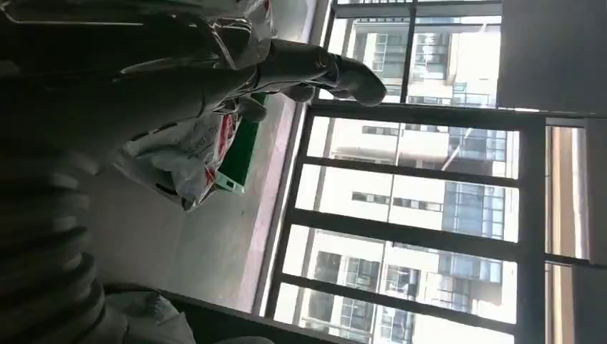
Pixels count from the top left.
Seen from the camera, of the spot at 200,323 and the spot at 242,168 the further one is the spot at 242,168.
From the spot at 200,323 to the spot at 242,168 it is 0.238 m.
